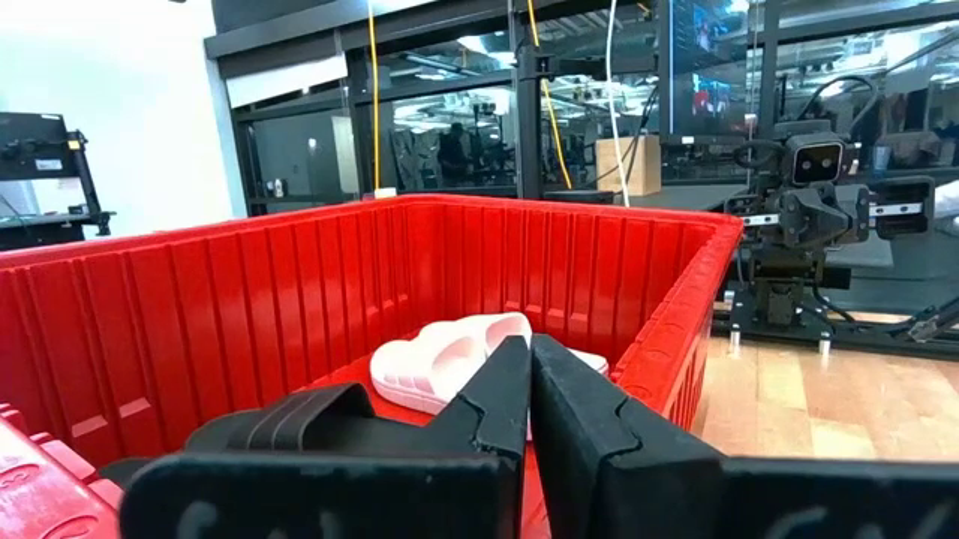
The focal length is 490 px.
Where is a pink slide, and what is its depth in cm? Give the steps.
Position in the image: (451, 352)
Endpoints: (426, 338), (429, 411)
Size in pixels = sqrt((429 - 426)**2 + (411 - 338)**2) = 73 px
Physical size ~ 8.4 cm
Distance = focal length * physical size / size in pixels = 490 * 8.4 / 73 = 56.4 cm
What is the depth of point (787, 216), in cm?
52.2
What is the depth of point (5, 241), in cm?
239.6
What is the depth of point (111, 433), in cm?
40.1
